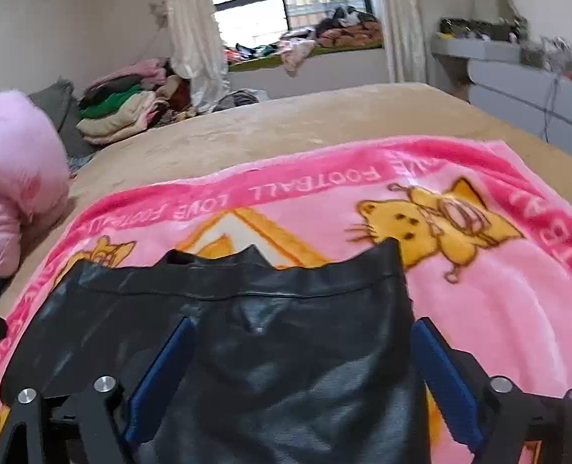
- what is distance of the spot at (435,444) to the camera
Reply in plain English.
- From the viewpoint of this photo, the spot at (435,444) is 16.1cm away.
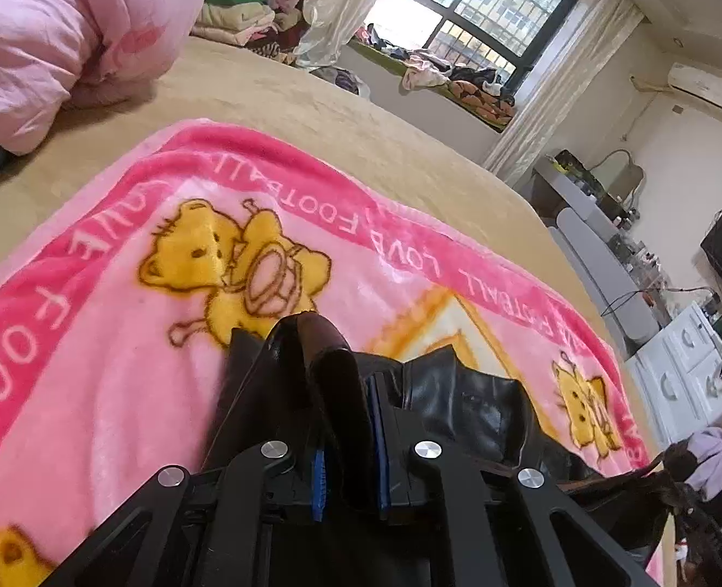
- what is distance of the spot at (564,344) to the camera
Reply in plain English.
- From the viewpoint of this photo, the spot at (564,344) is 56.2cm away.
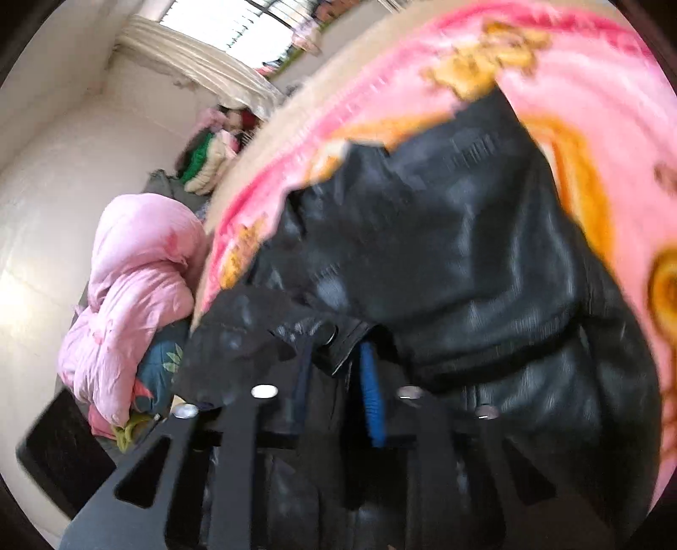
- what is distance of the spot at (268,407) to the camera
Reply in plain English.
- From the viewpoint of this photo, the spot at (268,407) is 7.3cm away.
